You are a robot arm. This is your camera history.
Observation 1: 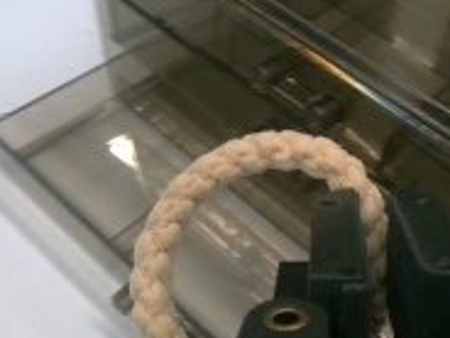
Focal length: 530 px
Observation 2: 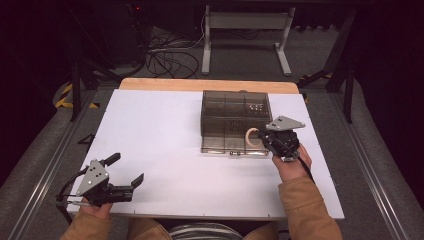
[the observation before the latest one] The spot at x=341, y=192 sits 8.7 centimeters from the camera.
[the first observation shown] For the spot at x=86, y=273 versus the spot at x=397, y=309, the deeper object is the spot at x=86, y=273.
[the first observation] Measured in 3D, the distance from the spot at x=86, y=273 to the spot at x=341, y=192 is 16.5 centimeters.
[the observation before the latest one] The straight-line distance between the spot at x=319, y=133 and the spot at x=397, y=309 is 11.0 centimeters.
